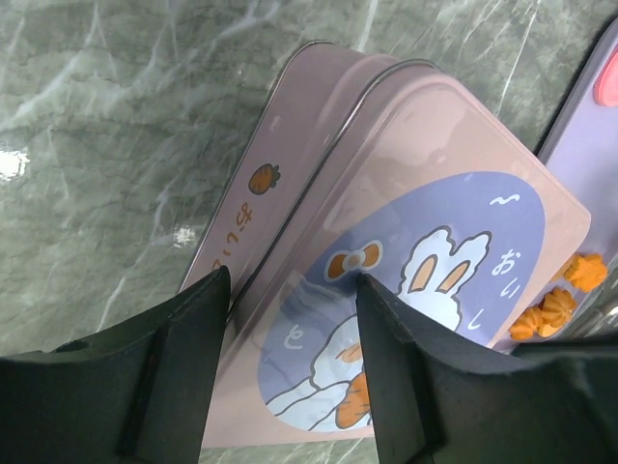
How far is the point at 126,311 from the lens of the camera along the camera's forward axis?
0.185 m

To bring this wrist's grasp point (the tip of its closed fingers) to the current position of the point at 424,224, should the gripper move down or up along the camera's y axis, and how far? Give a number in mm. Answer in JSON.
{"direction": "up", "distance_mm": 22}

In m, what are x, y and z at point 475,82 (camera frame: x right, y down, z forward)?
(0.095, -0.086, 0.213)

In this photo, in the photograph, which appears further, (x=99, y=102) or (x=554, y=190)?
(x=554, y=190)

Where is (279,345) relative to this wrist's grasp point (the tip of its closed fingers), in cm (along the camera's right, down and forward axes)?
(-0.5, 2.6, 0.1)

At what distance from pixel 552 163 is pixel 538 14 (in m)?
0.116

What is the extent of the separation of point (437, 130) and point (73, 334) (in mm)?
184

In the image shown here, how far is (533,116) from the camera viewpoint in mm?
250

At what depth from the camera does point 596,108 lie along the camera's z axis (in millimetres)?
272

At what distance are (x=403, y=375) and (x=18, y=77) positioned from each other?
0.148 m

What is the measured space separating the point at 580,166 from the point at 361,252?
26.2cm

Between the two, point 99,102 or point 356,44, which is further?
point 356,44

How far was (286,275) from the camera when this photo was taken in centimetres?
13.3

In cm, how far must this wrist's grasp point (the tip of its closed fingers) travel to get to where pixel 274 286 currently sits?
1.7

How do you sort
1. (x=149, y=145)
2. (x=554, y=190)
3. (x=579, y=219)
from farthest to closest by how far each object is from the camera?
(x=579, y=219), (x=554, y=190), (x=149, y=145)

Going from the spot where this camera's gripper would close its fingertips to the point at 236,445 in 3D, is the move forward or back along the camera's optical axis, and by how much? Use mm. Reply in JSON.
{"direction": "forward", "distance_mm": 23}

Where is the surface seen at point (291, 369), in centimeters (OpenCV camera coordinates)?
(-0.7, 5.8, 16.1)

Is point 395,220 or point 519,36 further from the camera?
point 519,36

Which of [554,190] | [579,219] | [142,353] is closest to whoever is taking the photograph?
[142,353]

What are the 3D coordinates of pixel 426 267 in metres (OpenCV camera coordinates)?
(0.052, 0.015, 0.167)

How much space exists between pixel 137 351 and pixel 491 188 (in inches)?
5.67

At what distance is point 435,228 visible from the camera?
155 millimetres

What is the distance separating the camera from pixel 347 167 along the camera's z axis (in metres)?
0.121

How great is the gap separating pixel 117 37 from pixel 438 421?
0.149 metres

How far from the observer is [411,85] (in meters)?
0.116

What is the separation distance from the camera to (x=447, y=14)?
0.183 metres

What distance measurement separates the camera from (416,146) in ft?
0.418
